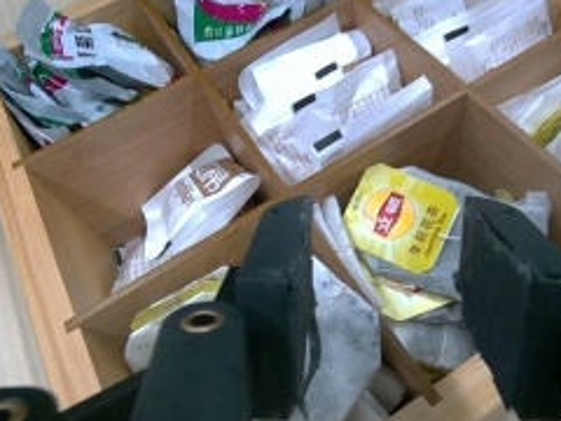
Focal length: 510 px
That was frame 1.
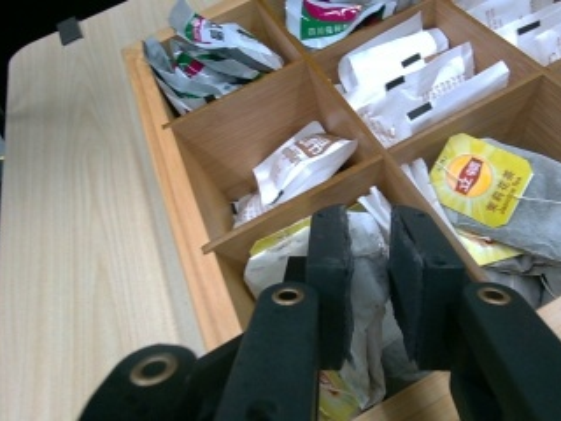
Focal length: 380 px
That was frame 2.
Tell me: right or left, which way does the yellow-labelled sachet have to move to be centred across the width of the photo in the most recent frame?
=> left
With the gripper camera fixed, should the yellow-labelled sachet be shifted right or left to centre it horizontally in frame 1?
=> left
